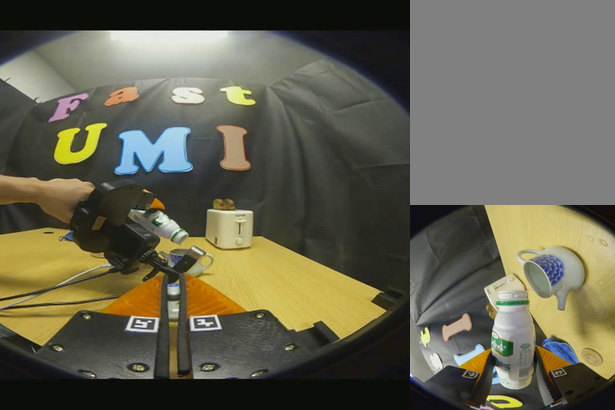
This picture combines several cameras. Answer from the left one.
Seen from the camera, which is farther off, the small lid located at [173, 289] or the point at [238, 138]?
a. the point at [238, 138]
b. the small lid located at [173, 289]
a
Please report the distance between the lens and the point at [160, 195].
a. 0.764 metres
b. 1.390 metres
a
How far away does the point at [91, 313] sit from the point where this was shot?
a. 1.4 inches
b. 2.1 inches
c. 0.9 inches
b
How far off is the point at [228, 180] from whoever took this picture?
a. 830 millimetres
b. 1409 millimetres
a
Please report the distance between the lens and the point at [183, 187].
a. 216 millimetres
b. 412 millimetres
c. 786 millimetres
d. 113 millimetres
c
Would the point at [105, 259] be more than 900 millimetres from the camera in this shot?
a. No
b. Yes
a
